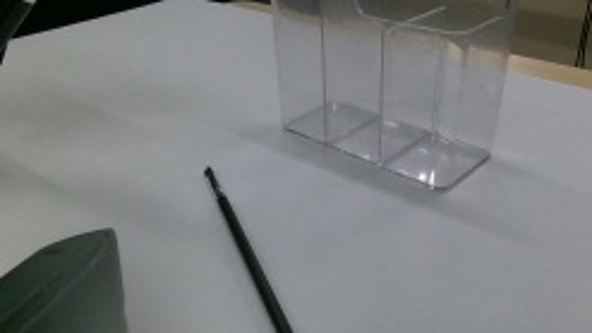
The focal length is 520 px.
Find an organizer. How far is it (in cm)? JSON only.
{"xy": [394, 27], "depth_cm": 24.9}
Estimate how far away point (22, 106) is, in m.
0.393
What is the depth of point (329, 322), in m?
0.208
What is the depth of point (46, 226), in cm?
26.7
